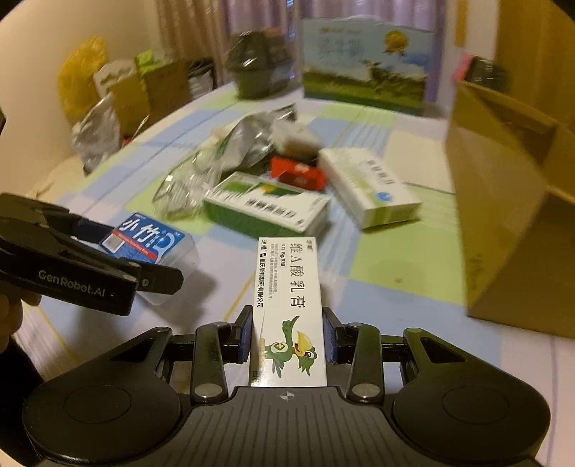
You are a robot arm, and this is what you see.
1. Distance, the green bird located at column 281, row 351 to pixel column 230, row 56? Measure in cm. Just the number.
61.3
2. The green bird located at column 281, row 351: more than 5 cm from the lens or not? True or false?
true
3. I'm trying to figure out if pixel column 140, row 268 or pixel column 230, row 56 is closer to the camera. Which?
pixel column 140, row 268
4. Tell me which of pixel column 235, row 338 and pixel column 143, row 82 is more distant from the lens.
pixel column 143, row 82
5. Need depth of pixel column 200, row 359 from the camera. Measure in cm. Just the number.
7.1
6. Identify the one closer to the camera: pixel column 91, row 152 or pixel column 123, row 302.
pixel column 123, row 302
